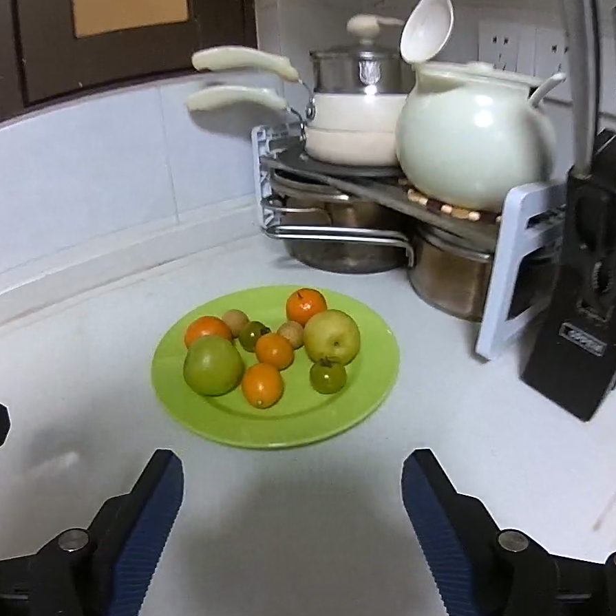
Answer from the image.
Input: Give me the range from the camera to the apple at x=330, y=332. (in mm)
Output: around 355mm
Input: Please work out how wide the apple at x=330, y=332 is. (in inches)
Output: around 1.9in
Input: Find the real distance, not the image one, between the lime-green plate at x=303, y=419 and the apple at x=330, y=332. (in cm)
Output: around 8.0cm
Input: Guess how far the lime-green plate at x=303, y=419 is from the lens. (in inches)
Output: around 12.5in
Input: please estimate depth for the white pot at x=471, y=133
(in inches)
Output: around 11.3in
